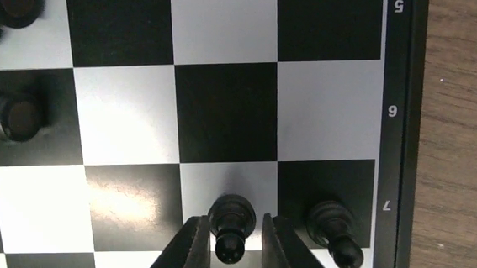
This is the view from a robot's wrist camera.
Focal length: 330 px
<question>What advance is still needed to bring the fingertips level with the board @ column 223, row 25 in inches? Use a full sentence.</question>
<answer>Moving straight along its axis, the tool tip reaches the level of the board after 1.2 in.</answer>
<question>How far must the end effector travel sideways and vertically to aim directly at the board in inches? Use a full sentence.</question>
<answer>You point straight at the board after moving 0.2 in left and 2.2 in up.</answer>
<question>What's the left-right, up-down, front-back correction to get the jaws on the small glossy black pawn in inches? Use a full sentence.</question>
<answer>Your fingertips get to the small glossy black pawn if you move the hand 0.0 in left, 0.1 in up and 0.3 in forward.</answer>
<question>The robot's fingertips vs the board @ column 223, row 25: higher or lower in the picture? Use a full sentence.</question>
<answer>In the picture, the robot's fingertips appear lower than the board @ column 223, row 25.</answer>
